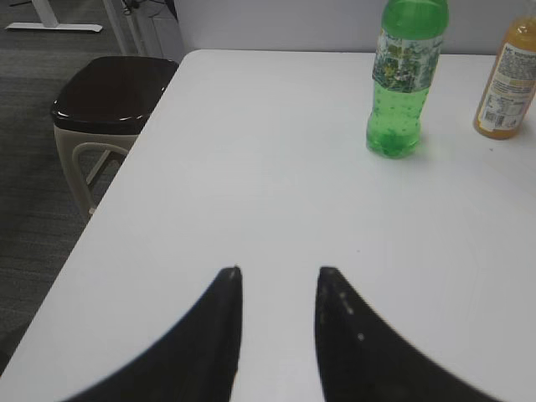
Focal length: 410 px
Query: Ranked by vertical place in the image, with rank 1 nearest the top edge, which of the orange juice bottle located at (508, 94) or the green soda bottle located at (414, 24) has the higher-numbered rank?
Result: the orange juice bottle
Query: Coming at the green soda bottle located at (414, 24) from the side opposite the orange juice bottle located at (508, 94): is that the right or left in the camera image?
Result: left
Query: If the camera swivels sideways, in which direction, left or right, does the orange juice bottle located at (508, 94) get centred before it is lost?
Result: right
